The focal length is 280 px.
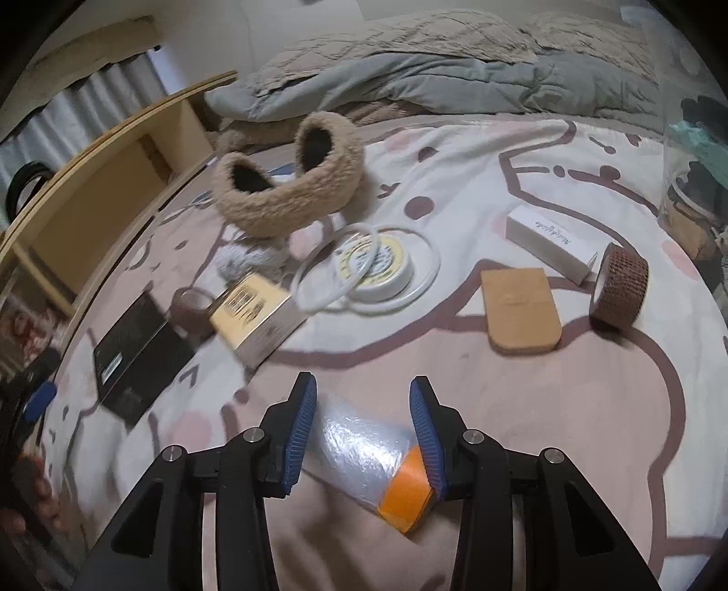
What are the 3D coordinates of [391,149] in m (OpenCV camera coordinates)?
(0.025, -0.172, 0.259)

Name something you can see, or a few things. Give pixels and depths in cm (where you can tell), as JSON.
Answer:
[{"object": "brown woven tape roll", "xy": [619, 287]}, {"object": "flat tan leather card sleeve", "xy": [521, 309], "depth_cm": 13.4}, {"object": "clear plastic storage bin", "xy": [692, 150]}, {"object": "small white oblong box", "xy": [551, 243], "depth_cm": 14.2}, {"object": "yellow lid", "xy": [378, 266], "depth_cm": 18.0}]

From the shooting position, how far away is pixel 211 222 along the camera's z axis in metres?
0.356

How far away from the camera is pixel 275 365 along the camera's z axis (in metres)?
0.168

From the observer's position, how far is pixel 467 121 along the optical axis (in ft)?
0.801

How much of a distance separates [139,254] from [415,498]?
534mm

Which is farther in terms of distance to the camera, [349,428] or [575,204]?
[575,204]

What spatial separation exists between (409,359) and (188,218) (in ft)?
1.442

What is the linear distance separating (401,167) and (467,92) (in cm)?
35.2

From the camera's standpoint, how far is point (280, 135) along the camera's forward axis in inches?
22.56

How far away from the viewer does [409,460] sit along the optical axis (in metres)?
0.090

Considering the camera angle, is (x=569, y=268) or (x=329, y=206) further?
(x=329, y=206)

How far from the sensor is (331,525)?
9.9 centimetres

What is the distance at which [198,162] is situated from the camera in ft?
2.378

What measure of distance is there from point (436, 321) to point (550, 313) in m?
0.066

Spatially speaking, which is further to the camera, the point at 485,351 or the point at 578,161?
the point at 578,161

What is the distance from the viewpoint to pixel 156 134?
65.1 cm

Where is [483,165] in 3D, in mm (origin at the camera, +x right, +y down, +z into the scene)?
(111, -141, 224)
